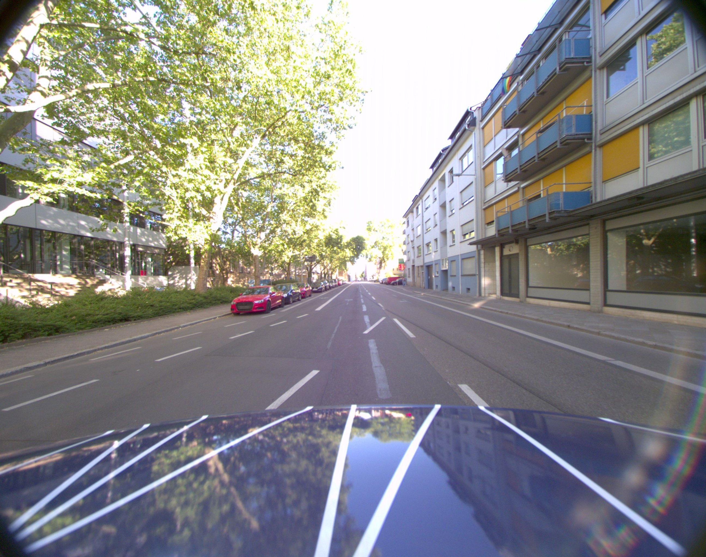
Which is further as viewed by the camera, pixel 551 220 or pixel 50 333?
pixel 551 220

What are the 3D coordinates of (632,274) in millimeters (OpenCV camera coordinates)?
(14278, -359, 12722)

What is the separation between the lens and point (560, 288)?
12.8 metres

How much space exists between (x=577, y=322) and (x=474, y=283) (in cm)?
1044

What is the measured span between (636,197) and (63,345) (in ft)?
53.7

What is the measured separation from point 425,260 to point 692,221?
2508 cm

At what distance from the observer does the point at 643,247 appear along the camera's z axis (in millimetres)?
12680

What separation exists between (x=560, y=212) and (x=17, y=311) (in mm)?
17853

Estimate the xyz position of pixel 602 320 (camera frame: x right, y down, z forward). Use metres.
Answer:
(8.27, 1.32, 8.28)

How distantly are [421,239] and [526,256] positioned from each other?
21.5 m

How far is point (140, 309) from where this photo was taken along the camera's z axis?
34.5 ft

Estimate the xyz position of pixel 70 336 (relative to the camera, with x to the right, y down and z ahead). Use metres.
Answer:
(-8.58, 1.67, 7.50)

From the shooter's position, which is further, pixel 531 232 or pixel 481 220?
pixel 481 220

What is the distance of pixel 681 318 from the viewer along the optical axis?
22.2 ft

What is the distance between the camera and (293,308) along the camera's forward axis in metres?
15.5

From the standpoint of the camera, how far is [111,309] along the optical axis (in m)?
9.25

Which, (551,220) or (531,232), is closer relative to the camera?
(551,220)

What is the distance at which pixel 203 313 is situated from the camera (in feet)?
43.2

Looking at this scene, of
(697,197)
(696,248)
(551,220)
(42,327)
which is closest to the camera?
(697,197)

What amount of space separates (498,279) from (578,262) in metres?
3.75

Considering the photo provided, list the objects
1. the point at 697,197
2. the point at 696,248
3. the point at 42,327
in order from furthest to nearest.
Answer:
the point at 696,248 > the point at 42,327 > the point at 697,197

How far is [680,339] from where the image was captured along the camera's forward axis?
5.87 m

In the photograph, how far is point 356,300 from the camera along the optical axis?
19362 millimetres
